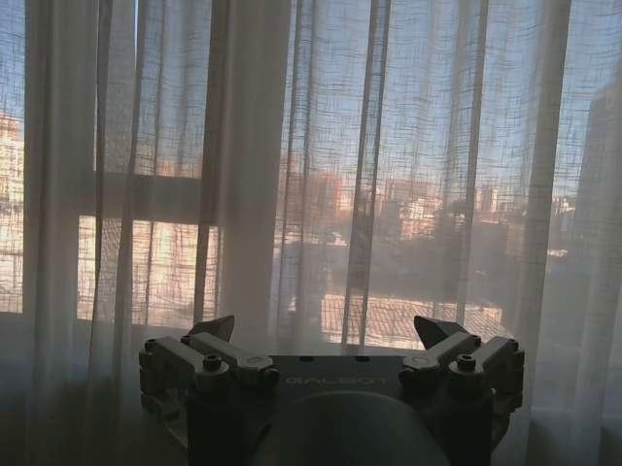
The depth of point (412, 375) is 109 mm.
